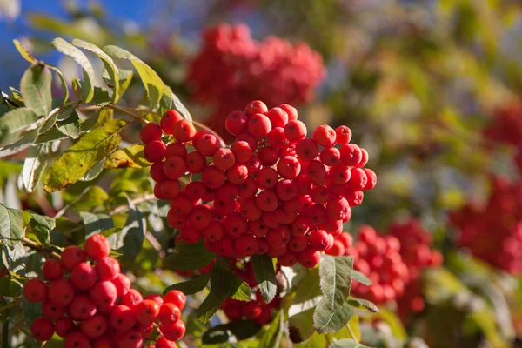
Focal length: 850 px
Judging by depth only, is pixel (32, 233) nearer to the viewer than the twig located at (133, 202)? yes
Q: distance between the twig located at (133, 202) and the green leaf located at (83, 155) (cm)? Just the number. 6
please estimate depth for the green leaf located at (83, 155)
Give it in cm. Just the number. 34
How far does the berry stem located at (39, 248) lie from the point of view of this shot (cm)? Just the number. 33
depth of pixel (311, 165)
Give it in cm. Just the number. 34
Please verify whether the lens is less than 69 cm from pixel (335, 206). yes
